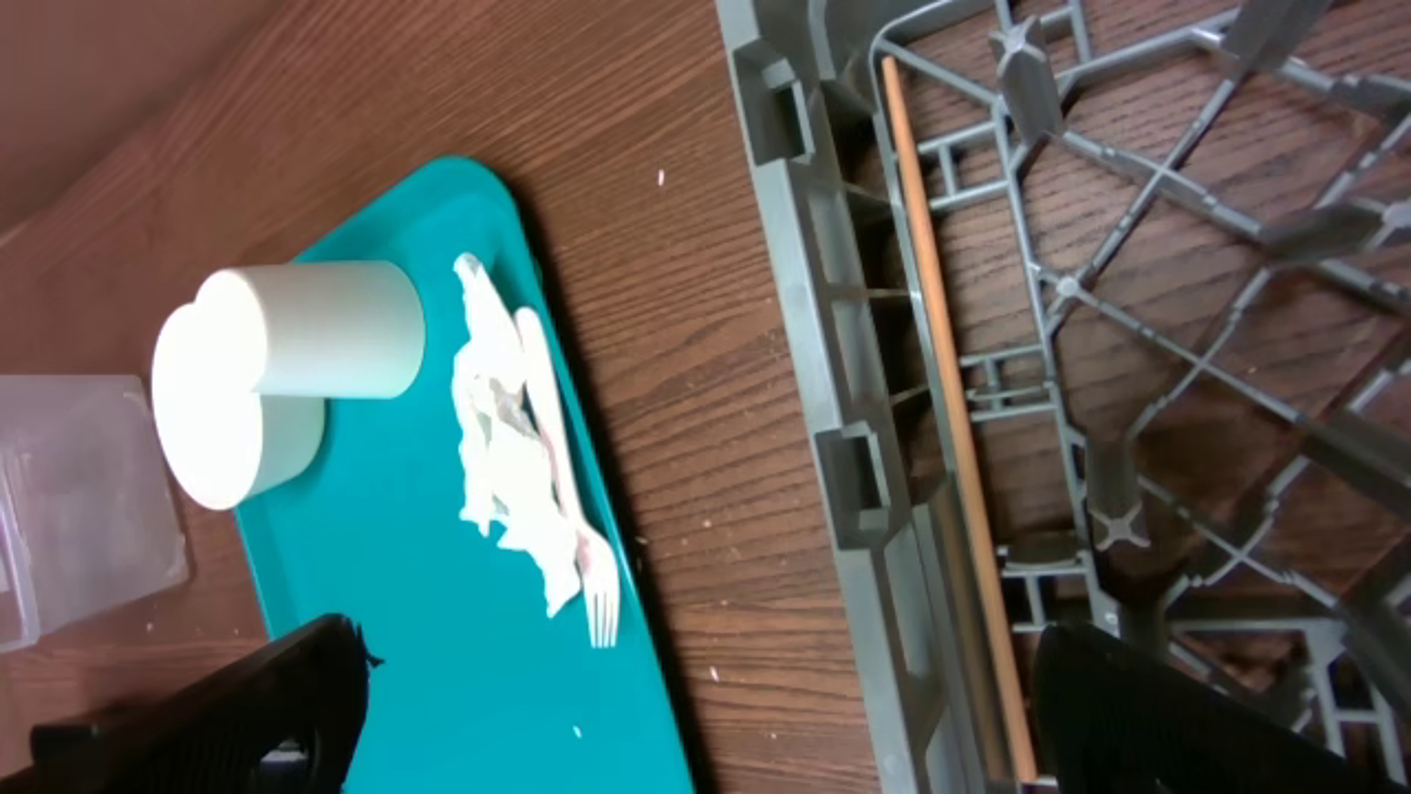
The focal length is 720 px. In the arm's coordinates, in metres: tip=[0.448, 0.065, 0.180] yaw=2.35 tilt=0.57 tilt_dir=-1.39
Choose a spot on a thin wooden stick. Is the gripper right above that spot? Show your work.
Thin wooden stick: pixel (955, 415)
Going straight down, the gripper lands at: (886, 489)
Offset right in the picture: about 0.007 m
Offset up in the picture: about 0.011 m
Picture right, in the arm's axes = (cos(yaw), sin(yaw)) = (cos(2.35), sin(2.35)) = (-0.703, 0.711)
Picture up, in the arm's axes = (-sin(yaw), cos(yaw)) = (-0.711, -0.703)
Move = offset right * picture right + offset up * picture up = 0.007 * (-0.703, 0.711) + 0.011 * (-0.711, -0.703) = (-0.013, -0.003) m
Target = tip + move = (0.448, 0.065) + (-0.013, -0.003) = (0.435, 0.062) m
Distance to move = sqrt((-0.013)^2 + (-0.003)^2) = 0.013 m
Lined up (within 0.02 m)? 0.013 < 0.02, so yes
